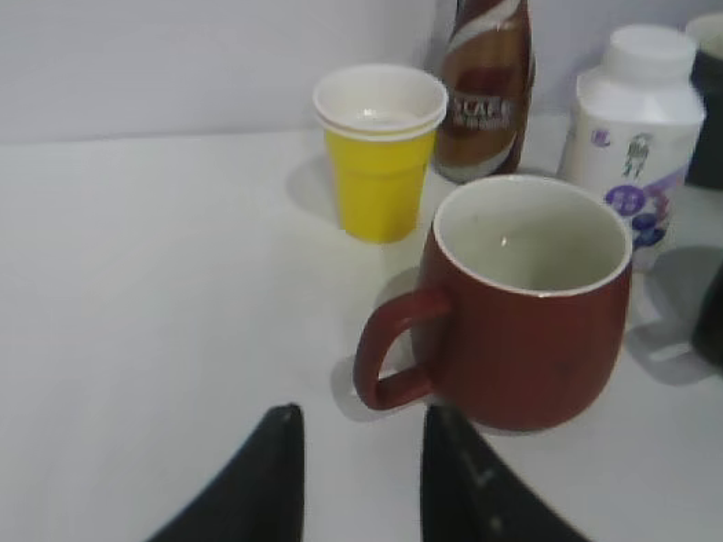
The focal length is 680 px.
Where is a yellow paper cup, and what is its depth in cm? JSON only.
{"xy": [379, 150], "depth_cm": 34.5}
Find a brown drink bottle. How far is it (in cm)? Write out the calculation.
Pixel: (486, 69)
Edges: (439, 71), (533, 77)
Size in pixels = √((533 − 439)² + (77 − 71)²) = 94 px
Physical size ≈ 5.4 cm
Distance = focal length × physical size / size in pixels = 680 × 5.4 / 94 = 39.1 cm
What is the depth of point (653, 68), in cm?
31.1
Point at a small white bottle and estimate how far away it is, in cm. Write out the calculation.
Pixel: (631, 131)
Edges: (572, 119), (691, 152)
Size in pixels = √((691 − 572)² + (152 − 119)²) = 123 px
Physical size ≈ 5.7 cm
Distance = focal length × physical size / size in pixels = 680 × 5.7 / 123 = 31.5 cm
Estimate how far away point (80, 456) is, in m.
0.291
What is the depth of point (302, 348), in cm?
33.5
